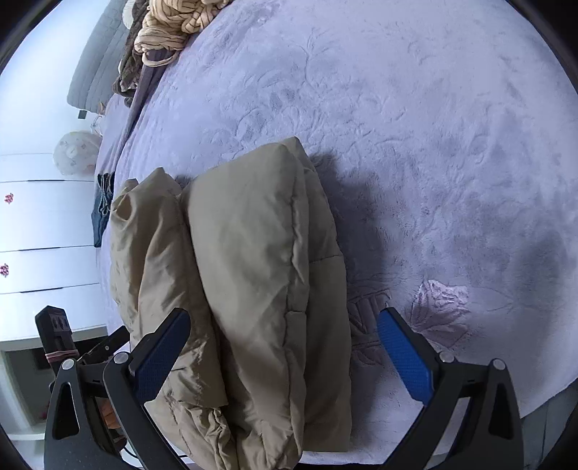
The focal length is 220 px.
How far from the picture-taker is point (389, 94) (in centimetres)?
11.5

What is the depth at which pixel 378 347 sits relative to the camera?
129mm

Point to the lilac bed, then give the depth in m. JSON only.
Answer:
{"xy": [415, 151], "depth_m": 0.112}

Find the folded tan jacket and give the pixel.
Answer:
[252,282]

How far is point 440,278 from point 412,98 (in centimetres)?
11.9

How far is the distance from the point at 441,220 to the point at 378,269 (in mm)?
52

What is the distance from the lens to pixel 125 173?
0.53 m

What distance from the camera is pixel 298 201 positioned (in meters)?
0.10

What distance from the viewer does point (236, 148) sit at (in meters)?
0.20

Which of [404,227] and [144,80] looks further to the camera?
[144,80]

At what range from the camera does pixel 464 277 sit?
9.7cm

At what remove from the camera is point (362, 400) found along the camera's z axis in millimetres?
130

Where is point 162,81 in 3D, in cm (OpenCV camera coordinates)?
(-33.8, -46.3, 42.6)

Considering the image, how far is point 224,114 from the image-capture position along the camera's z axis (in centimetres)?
21.9

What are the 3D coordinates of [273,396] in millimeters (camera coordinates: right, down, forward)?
(-5, 74, 91)

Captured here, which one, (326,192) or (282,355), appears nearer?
(282,355)

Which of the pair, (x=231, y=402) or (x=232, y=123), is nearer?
(x=231, y=402)

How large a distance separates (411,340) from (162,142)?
1.465 ft

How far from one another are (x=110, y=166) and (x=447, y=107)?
42.69 inches
